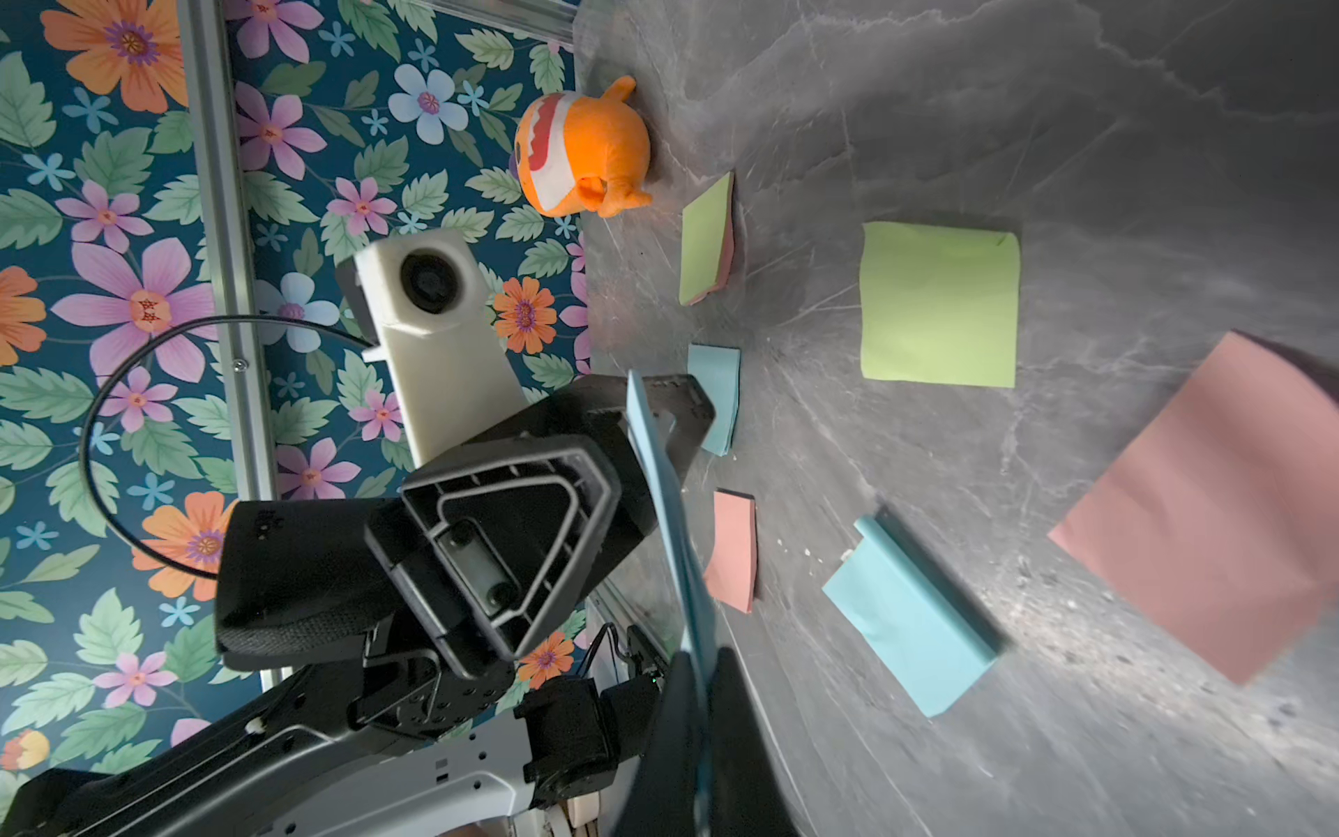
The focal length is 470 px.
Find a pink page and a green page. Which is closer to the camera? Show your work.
Pink page: pixel (1206, 524), depth: about 13.7 cm
Green page: pixel (936, 274), depth: about 20.7 cm
Compare the depths: 13.7 < 20.7
Closer to the camera: pink page
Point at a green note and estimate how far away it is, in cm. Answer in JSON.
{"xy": [708, 236], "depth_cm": 35.8}
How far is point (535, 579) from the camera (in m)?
0.144
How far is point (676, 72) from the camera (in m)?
0.396
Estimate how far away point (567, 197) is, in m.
0.475
